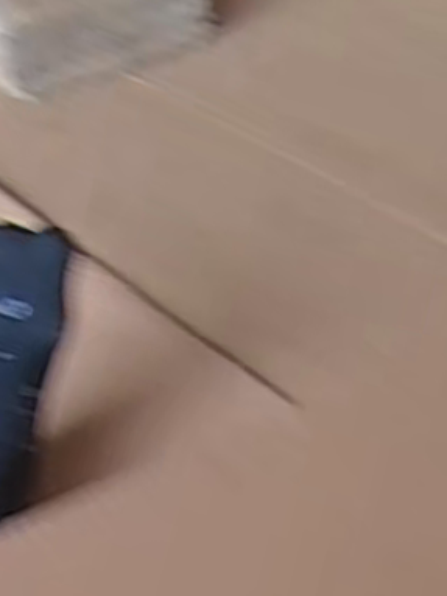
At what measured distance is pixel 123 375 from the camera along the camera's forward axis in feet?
2.405

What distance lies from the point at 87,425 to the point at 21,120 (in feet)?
1.309

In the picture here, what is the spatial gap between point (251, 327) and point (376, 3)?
486 millimetres

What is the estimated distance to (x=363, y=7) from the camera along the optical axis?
112.3cm

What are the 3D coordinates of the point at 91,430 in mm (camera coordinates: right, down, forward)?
(-85, 85, 689)

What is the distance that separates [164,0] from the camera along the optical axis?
103.9 cm

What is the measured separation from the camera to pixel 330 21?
3.637 ft

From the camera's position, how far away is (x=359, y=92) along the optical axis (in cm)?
105.9

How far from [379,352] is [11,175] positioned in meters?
0.395

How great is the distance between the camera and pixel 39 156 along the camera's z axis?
3.192 feet

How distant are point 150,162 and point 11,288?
1.277 ft

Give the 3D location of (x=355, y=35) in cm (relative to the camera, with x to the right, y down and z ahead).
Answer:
(12.7, -25.2, 109.6)

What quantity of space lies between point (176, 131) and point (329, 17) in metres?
0.214

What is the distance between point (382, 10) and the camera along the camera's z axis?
1.119 metres

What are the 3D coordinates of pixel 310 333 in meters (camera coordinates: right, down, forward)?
(0.060, 0.025, 0.754)

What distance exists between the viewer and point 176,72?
1.039 meters

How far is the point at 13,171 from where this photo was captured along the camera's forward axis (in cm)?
95.6
